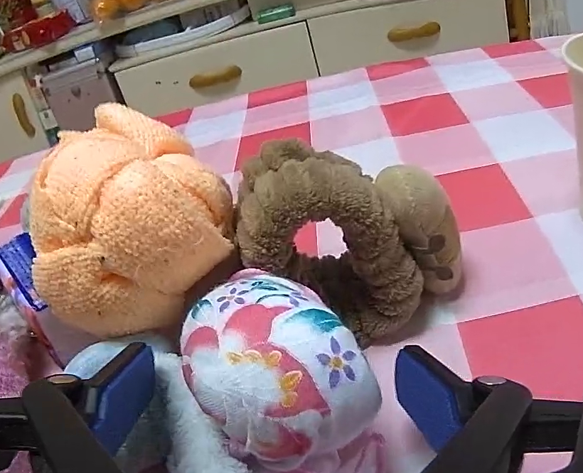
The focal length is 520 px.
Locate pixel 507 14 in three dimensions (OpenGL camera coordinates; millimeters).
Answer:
(560, 566, -1205)

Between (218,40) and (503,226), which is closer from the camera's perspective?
(503,226)

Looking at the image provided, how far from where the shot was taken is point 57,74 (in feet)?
4.467

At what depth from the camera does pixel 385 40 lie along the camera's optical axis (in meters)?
1.260

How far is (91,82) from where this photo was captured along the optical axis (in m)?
1.368

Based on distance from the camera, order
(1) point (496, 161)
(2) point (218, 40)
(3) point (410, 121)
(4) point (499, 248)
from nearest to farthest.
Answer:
(4) point (499, 248), (1) point (496, 161), (3) point (410, 121), (2) point (218, 40)

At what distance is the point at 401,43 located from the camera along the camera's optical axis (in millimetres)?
1259

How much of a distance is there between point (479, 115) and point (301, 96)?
139 mm

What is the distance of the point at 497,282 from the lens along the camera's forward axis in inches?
7.61

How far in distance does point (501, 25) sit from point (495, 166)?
115.6 centimetres

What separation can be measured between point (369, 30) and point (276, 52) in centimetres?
24.3

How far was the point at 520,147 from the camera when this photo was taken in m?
0.264

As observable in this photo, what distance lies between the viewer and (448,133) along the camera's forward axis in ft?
0.962

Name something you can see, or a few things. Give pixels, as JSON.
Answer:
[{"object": "floral cloth ball", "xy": [274, 372]}, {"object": "orange knitted plush", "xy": [125, 231]}, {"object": "brown scrunchie", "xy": [325, 231]}]

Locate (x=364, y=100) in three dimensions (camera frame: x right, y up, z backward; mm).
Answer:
(50, 92, -353)

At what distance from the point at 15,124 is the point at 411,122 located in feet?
5.078

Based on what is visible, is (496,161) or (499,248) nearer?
(499,248)

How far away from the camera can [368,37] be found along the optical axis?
1260mm
